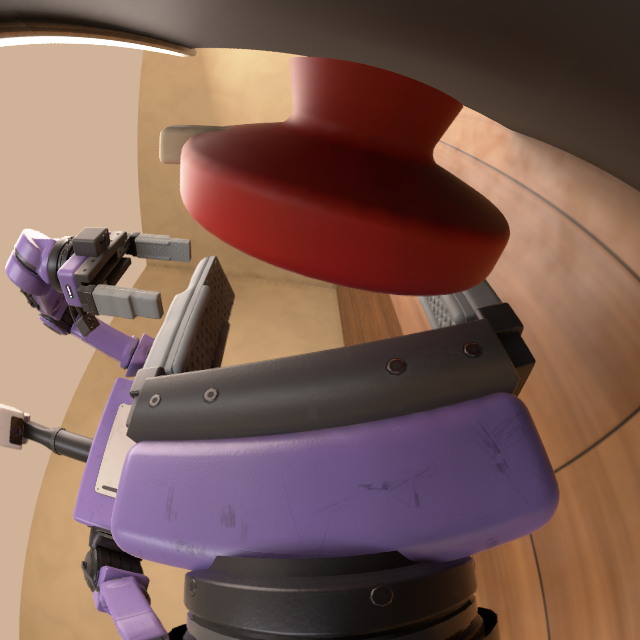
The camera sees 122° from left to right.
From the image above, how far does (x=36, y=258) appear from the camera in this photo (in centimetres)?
23.6

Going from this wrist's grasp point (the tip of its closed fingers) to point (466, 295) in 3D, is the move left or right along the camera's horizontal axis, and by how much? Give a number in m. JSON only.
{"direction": "right", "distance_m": 0.050}

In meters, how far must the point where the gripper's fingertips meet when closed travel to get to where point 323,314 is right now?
3.392

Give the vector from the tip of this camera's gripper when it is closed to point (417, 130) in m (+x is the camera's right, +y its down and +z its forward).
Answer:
(0.023, -0.005, -0.101)

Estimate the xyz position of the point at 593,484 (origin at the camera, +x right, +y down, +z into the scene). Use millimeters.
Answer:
(142, 86, 92)

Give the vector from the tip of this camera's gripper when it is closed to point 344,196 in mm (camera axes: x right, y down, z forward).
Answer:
(7, 16, -113)

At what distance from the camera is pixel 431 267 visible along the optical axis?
43 millimetres

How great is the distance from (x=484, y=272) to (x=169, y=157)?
0.076 metres

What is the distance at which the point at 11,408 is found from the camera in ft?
1.281

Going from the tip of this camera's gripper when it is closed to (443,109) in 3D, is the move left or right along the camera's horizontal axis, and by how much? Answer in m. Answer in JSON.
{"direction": "right", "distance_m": 0.028}

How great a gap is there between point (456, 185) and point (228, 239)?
4.8 cm

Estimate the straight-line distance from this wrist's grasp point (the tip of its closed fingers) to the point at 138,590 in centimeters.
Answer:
50.6

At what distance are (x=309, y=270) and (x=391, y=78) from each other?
3.8 centimetres

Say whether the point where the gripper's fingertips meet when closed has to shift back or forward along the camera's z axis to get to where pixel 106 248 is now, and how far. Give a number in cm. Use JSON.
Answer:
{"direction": "forward", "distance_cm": 12.2}

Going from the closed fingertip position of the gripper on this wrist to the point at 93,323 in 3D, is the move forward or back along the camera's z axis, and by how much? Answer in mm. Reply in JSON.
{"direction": "forward", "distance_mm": 168}

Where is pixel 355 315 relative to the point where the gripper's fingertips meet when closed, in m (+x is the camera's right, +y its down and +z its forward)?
(0.357, -0.012, 2.809)

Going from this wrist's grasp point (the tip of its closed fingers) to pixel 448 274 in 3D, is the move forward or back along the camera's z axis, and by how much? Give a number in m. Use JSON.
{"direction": "back", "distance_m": 0.105}

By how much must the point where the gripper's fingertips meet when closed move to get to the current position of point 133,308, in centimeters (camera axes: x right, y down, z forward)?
(-17.8, 2.2, 10.3)

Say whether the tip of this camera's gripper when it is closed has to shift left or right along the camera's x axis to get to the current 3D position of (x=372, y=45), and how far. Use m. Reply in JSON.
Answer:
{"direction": "right", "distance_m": 0.025}

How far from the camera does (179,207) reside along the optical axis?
3.029 m
